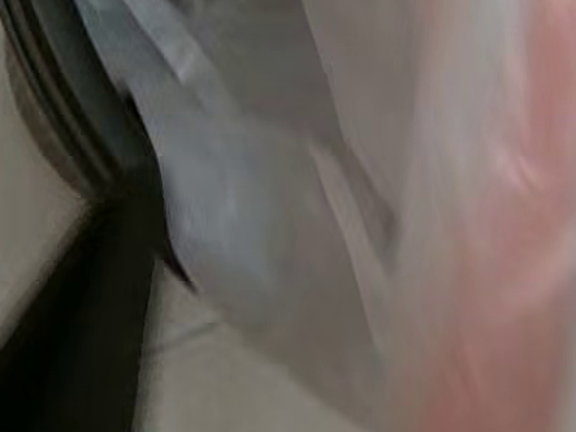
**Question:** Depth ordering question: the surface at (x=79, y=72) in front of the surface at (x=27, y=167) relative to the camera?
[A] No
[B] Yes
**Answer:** B

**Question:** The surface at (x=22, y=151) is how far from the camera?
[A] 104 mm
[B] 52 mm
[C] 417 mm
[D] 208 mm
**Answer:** C

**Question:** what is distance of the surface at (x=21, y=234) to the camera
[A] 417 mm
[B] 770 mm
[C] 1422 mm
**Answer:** A

